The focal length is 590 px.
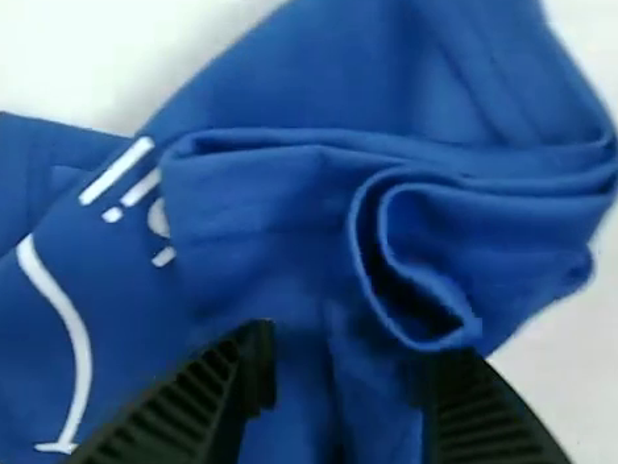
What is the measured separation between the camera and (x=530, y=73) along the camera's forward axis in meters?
0.12

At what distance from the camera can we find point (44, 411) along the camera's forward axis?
0.14m

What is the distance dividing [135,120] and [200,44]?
0.03m

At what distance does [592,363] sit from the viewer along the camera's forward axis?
0.17 metres

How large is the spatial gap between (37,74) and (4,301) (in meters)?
0.05

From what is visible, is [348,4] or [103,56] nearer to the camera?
[348,4]

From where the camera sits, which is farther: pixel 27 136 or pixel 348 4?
pixel 27 136

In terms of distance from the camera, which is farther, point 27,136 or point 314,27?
point 27,136

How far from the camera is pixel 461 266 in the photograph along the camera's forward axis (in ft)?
0.41

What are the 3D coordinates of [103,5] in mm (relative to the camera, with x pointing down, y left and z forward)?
(-50, 46, 135)

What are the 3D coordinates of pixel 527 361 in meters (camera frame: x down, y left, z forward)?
(0.037, -0.063, 0.172)

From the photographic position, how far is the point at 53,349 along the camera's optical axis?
13.7 cm

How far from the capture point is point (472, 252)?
124 millimetres

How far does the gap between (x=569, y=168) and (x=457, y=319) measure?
0.123 feet

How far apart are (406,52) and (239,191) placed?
0.138 feet

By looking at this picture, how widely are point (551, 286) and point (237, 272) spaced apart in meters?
0.07

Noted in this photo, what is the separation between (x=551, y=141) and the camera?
12.0cm

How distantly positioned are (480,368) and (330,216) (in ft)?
0.14

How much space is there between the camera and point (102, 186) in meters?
0.12

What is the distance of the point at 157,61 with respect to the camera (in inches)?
5.49

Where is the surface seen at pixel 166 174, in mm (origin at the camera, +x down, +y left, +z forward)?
(-11, 28, 117)
